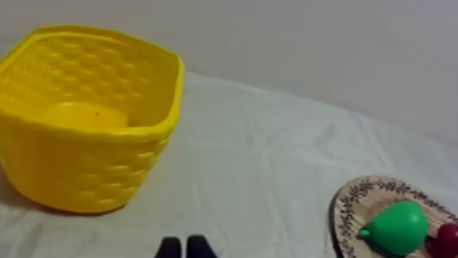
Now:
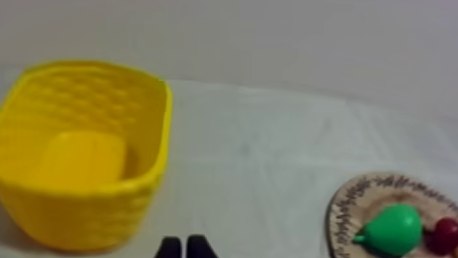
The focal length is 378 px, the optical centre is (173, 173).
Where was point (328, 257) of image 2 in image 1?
[332, 248]
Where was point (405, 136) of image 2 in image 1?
[405, 151]
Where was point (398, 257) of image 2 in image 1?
[401, 257]
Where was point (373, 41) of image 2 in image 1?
[380, 54]
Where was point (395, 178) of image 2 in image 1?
[397, 184]
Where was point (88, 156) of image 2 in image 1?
[87, 125]
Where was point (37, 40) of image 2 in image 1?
[47, 15]
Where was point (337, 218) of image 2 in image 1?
[342, 212]
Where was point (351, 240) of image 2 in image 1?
[355, 235]
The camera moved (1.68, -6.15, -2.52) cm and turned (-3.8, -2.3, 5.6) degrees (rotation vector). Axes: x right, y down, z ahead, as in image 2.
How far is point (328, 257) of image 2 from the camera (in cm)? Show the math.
Match in image 1: (332, 248)
Lens distortion: too large to triangulate
Estimated depth ~ 43.6 cm
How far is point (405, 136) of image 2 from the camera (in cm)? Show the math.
Match in image 1: (405, 151)
Lens distortion: too large to triangulate
Estimated depth ~ 68.0 cm
